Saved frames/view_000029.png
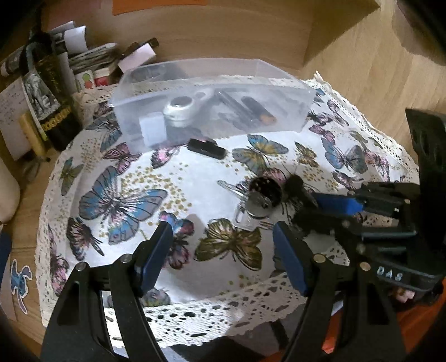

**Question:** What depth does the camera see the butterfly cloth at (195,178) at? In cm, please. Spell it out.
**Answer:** Seventeen centimetres

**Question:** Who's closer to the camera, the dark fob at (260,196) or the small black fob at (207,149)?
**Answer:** The dark fob

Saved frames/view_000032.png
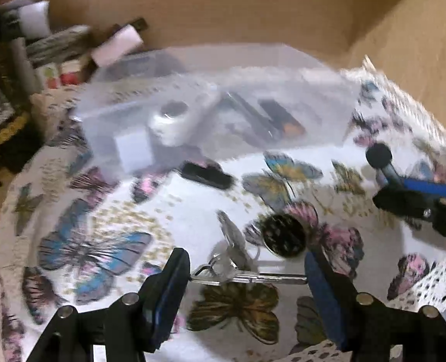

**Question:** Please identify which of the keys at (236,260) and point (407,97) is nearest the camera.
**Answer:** The keys at (236,260)

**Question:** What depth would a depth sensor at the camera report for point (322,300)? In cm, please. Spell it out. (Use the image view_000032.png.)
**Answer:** Eight centimetres

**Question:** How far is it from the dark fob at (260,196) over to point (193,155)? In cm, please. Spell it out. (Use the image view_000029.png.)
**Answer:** Nine centimetres

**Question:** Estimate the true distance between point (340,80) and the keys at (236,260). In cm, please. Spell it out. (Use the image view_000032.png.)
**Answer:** Twenty-one centimetres

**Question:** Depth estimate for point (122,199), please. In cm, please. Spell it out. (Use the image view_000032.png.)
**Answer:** Eighteen centimetres

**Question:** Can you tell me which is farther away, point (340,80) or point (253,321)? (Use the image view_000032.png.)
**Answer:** Point (340,80)

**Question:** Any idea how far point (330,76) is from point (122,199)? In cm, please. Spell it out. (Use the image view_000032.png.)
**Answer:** Twenty-four centimetres

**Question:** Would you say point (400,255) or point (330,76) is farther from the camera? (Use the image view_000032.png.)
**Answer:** Point (330,76)

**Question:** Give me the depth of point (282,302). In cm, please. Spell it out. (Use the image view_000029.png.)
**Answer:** Ten centimetres

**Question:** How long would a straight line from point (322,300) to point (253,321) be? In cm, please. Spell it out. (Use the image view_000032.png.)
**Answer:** Six centimetres

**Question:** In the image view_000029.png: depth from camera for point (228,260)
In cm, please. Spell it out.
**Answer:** Twelve centimetres

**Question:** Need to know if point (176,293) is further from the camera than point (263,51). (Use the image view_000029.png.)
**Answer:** No

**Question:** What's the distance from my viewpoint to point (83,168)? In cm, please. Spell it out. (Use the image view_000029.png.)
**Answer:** Sixteen centimetres

